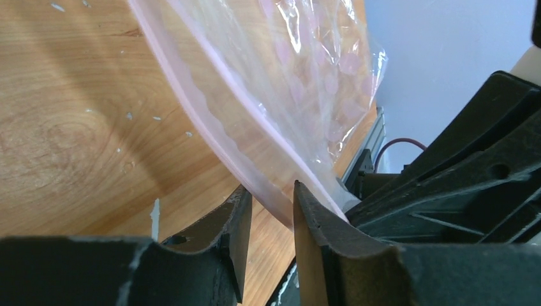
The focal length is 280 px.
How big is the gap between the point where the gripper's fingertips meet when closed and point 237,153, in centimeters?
3.0

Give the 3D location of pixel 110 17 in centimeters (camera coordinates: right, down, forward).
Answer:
(-7.0, -5.9, 11.6)

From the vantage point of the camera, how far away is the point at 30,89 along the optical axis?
93 mm

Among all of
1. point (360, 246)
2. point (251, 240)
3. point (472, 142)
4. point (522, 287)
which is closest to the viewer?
point (522, 287)

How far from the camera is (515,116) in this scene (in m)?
0.14

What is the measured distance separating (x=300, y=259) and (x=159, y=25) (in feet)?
0.42

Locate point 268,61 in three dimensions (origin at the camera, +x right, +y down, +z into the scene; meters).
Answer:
(-0.005, -0.076, 0.221)

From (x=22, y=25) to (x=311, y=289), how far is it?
0.13m

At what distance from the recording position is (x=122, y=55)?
0.12 metres

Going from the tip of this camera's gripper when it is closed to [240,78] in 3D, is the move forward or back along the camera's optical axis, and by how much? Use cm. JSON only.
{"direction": "forward", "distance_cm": 3.7}

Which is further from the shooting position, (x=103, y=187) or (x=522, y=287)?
(x=103, y=187)

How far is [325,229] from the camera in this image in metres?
0.09

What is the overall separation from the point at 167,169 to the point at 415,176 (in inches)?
5.21

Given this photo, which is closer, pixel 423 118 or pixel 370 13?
pixel 370 13

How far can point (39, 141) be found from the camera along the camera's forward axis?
9.5 centimetres

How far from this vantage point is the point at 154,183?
133mm

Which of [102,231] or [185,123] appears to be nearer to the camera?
[102,231]

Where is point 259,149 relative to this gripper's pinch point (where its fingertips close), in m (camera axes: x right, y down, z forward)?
(-0.010, -0.022, 0.040)

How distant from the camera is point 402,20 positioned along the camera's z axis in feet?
1.85

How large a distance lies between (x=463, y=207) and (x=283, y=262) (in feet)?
0.47

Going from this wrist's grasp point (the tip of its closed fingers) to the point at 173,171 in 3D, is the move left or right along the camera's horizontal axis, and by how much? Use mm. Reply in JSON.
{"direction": "left", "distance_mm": 52}

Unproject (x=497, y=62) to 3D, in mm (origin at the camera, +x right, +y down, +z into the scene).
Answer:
(428, -181, 526)

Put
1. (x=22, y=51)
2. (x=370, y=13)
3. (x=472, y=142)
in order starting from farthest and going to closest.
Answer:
(x=370, y=13)
(x=472, y=142)
(x=22, y=51)

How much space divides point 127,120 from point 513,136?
186 mm

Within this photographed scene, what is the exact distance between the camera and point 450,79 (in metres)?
0.57

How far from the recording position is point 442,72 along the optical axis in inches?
22.57

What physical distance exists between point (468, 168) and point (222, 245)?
0.440 feet
